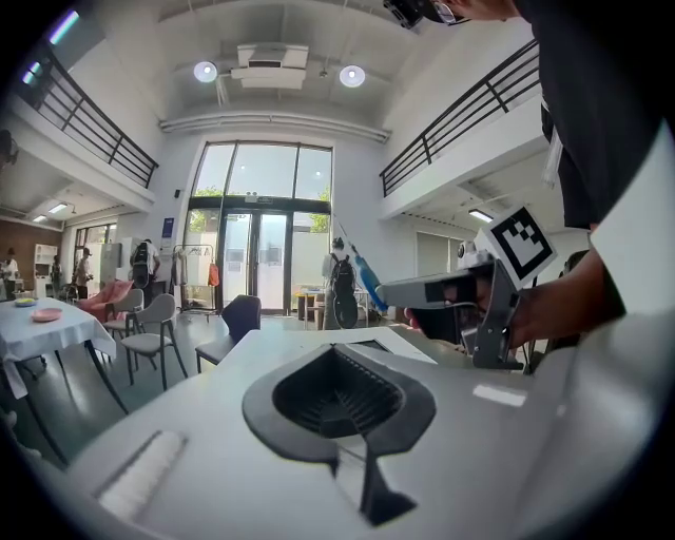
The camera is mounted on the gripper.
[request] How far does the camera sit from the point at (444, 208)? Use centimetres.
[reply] 335.3 centimetres.
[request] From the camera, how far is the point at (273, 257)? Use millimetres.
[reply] 3567 millimetres.
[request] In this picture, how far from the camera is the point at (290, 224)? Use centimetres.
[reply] 365.9 centimetres.
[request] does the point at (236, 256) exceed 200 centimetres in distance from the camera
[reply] Yes.
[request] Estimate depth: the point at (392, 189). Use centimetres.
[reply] 368.6 centimetres.
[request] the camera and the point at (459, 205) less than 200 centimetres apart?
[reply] No.
